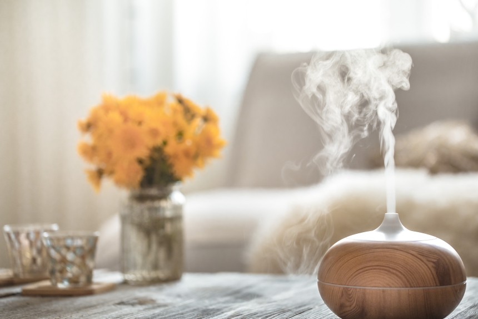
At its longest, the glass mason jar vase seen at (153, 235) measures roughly 13 centimetres.
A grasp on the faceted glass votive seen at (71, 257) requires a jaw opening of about 7 centimetres.
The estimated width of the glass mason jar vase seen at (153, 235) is 8 centimetres.
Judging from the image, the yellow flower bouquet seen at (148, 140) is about 19 centimetres long.
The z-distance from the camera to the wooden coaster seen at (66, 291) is 103 centimetres.
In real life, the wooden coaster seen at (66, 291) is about 11 centimetres long.
